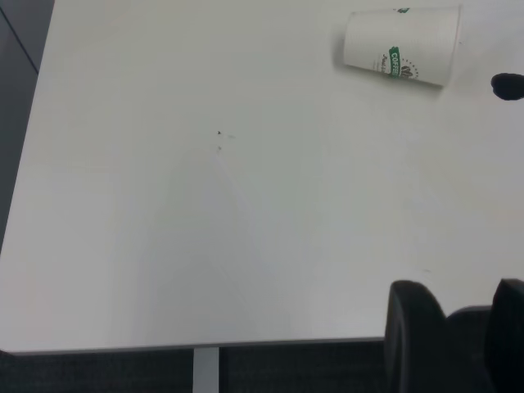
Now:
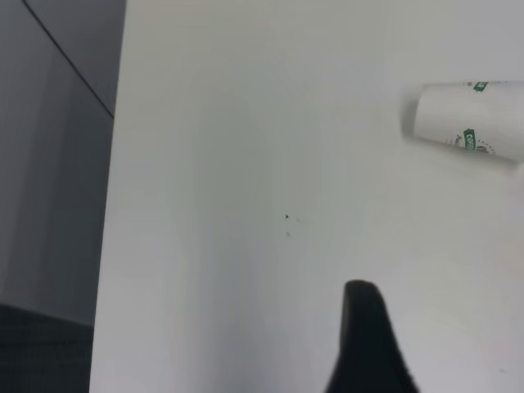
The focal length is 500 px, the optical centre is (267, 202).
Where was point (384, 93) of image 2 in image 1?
[317, 30]
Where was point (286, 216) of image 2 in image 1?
[219, 133]
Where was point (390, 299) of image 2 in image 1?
[318, 206]
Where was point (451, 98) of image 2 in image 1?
[378, 21]
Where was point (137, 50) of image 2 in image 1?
out of view
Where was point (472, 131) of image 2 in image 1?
[397, 49]
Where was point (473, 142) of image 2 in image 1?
[398, 62]
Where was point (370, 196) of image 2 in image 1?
[302, 116]
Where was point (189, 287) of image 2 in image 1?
[112, 196]
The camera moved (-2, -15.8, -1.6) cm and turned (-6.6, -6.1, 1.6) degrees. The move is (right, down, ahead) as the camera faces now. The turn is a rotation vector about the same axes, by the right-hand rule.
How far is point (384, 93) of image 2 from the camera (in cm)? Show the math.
Same point in image 1: (317, 30)
Lens distortion: small
With the camera's turn undone = (317, 30) rotated by (6.6, 6.1, -1.6) degrees = (369, -43)
Shift in y = -43 - 93 = -136 px
Pixels from centre = -43 - 202 = -245 px
Depth = (focal length * move down - pixels from centre * move ahead) / shift = (500 * (-15.8) - (-245) * (-1.6)) / (-136) = (-7900 - 392) / (-136) = -8292 / (-136) = 61.0 cm
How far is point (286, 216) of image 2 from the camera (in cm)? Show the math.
Same point in image 1: (219, 133)
Lens distortion: small
With the camera's turn undone = (219, 133) rotated by (6.6, 6.1, -1.6) degrees = (269, 74)
Shift in y = 74 - 216 = -142 px
Pixels from centre = 74 - 202 = -128 px
Depth = (focal length * move down - pixels from centre * move ahead) / shift = (500 * (-15.8) - (-128) * (-1.6)) / (-142) = (-7900 - 204.8) / (-142) = -8104.8 / (-142) = 57.1 cm
